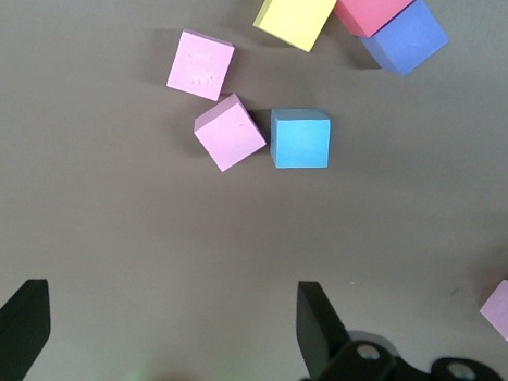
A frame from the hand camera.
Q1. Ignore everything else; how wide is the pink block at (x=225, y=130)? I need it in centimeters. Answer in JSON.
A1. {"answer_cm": 6.3}

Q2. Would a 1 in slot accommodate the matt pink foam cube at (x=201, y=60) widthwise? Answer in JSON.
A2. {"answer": false}

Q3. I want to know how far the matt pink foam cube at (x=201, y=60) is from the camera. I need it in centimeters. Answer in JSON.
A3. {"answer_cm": 46.6}

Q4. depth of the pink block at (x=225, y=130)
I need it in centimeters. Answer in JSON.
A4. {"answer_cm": 49.1}

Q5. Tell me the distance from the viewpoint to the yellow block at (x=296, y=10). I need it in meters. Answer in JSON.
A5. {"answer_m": 0.449}

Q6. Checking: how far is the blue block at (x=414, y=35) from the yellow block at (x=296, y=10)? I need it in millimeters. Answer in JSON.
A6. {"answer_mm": 133}

